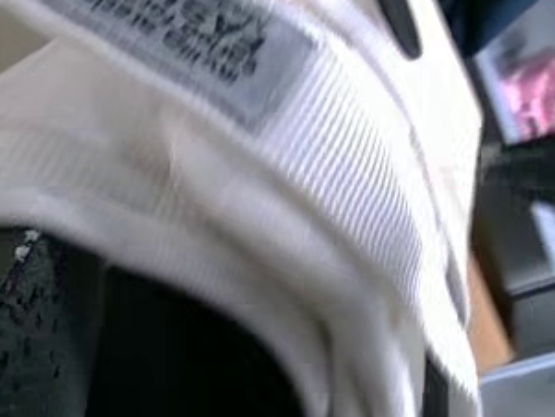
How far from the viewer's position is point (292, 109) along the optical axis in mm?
83

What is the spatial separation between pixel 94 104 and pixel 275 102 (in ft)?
0.072

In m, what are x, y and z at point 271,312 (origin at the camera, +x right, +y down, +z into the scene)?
(-0.001, 0.013, 0.090)

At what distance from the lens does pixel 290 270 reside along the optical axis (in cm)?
8.7

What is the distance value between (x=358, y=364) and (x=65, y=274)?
0.038 meters

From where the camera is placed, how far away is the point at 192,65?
8.2 centimetres

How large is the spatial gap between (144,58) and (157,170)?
0.013m

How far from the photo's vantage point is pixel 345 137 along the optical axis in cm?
8.6

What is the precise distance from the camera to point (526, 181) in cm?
25.4

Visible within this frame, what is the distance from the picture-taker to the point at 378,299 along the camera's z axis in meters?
0.090

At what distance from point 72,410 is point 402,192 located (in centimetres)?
4.6

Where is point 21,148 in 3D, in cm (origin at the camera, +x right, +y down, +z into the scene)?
(-2.9, -0.7, 8.3)

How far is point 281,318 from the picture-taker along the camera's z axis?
90 millimetres

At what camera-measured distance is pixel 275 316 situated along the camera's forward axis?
90 millimetres

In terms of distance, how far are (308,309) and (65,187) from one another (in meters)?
0.033

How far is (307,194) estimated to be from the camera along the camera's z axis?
82mm

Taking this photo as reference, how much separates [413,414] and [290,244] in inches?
1.25

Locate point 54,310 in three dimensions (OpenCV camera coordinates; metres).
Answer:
(-0.023, 0.011, 0.077)
